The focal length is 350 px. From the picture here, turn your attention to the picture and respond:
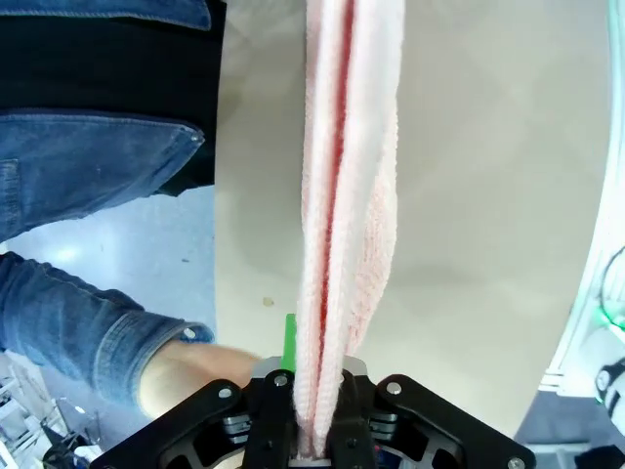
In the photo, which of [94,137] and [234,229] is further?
[234,229]

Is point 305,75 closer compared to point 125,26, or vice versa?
point 125,26

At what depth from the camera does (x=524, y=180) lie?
426 millimetres

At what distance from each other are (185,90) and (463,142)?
38.9 cm

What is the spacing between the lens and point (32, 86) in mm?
238

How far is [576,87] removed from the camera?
366 mm

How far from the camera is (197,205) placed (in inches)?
62.33

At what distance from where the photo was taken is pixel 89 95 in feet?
0.993

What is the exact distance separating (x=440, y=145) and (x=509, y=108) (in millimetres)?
113

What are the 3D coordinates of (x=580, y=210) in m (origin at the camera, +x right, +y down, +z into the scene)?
(0.390, -0.043, 0.409)

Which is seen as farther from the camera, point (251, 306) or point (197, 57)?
point (251, 306)

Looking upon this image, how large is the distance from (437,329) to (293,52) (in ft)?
1.545

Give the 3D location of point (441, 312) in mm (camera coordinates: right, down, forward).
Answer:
(198, 110, 507)

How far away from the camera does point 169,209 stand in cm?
163.7

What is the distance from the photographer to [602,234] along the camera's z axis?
522 millimetres

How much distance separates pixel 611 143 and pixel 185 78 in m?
0.739

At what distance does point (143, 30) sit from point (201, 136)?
178 mm

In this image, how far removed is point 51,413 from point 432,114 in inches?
169.25

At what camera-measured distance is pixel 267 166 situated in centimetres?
52.3

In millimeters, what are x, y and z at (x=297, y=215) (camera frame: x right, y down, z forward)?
(-22, -37, 528)

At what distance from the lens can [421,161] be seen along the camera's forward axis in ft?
1.513

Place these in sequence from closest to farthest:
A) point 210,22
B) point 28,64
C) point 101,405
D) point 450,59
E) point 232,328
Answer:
point 28,64, point 450,59, point 210,22, point 232,328, point 101,405

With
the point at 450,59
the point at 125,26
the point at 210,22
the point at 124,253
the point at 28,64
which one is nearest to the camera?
the point at 28,64
